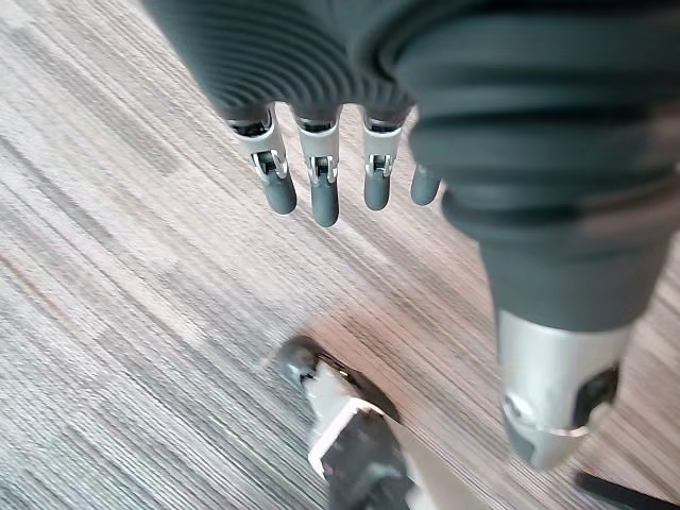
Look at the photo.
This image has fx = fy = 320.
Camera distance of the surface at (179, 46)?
61 mm
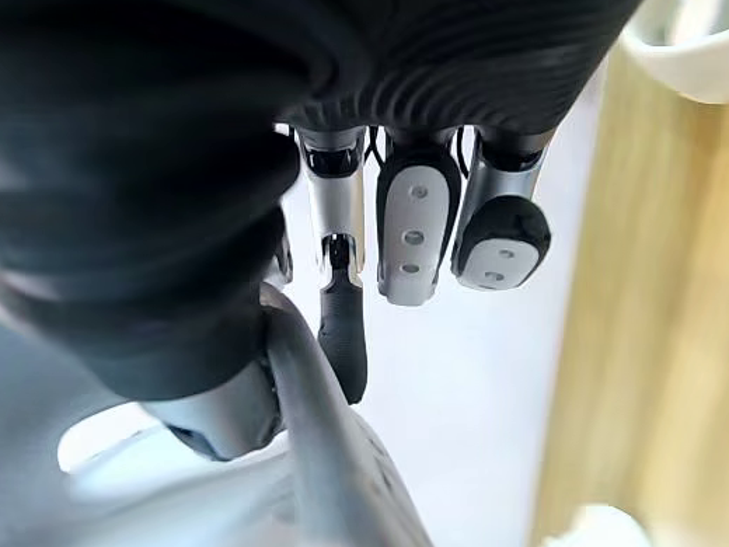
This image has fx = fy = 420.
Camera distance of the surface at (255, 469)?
100 mm
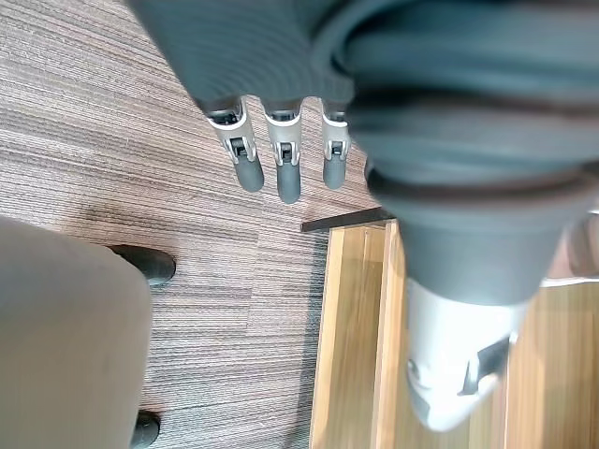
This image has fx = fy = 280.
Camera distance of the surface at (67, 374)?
121 mm
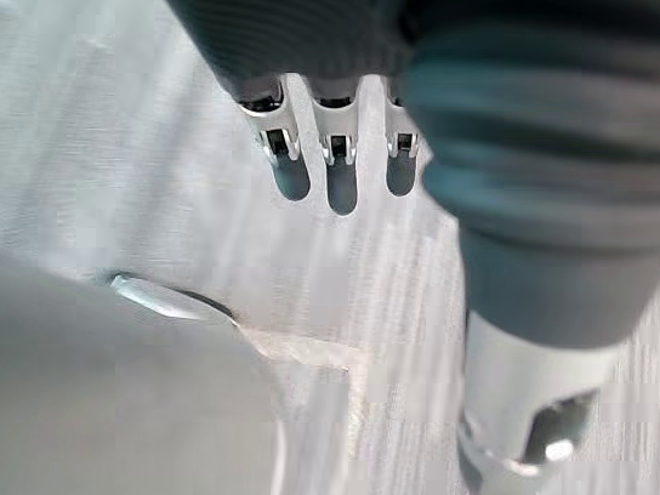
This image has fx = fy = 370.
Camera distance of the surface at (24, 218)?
483 mm
